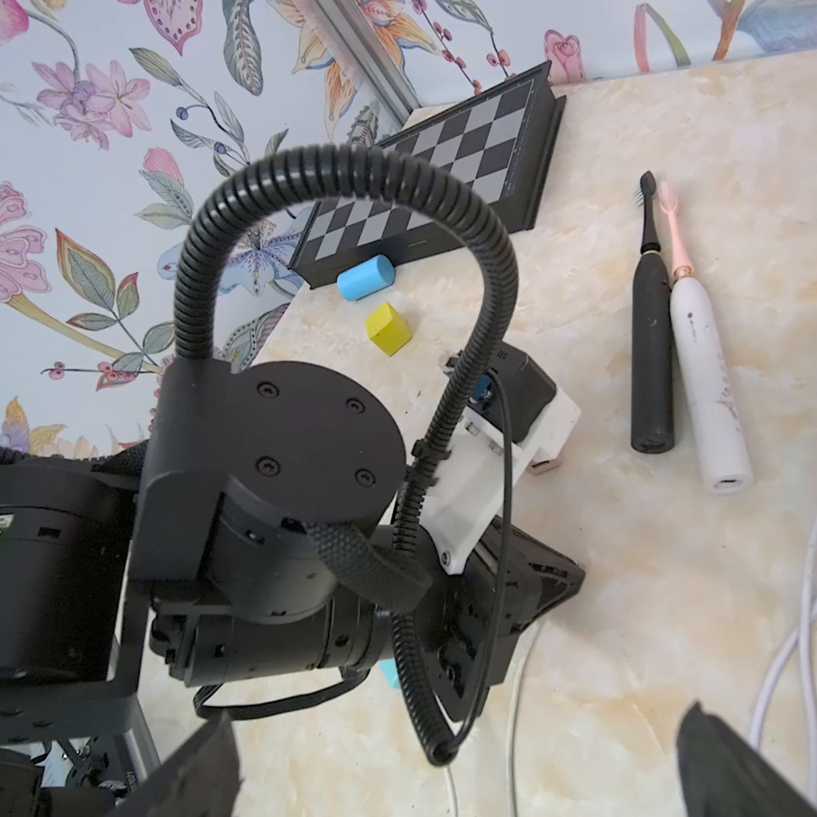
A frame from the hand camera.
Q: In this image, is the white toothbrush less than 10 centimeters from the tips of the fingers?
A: No
